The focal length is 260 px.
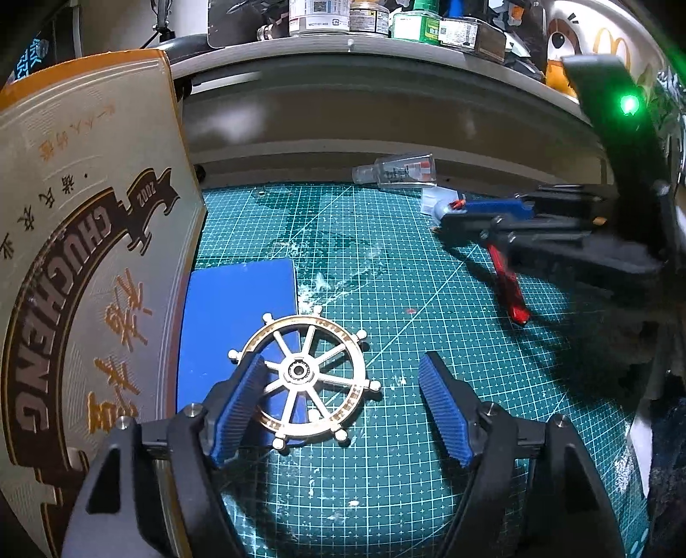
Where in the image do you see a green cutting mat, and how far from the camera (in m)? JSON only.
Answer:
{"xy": [386, 266], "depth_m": 0.177}

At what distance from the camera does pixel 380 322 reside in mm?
149

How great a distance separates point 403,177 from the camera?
22.1 centimetres

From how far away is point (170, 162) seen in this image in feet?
0.442

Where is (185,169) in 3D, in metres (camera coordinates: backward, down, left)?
(-0.162, -0.090, 0.120)

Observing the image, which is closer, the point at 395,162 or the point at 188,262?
the point at 188,262

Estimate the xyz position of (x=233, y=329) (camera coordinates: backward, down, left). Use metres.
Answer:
(-0.138, 0.023, 0.061)

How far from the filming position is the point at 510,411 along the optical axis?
113 millimetres

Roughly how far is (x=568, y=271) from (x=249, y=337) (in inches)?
6.19

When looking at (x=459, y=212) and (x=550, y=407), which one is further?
(x=459, y=212)

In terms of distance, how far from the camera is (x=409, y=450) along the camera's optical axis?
0.345 ft

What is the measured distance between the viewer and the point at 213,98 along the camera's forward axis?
215 mm

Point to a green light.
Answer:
[629,104]

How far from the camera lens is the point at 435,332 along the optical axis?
0.146m

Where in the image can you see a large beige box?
(86, 241)

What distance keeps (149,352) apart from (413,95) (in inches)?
12.57

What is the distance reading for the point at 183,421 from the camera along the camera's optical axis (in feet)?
0.213

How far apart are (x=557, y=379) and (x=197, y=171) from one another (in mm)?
385

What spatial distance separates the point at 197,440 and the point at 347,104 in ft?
0.988

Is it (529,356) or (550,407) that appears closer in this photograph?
(550,407)
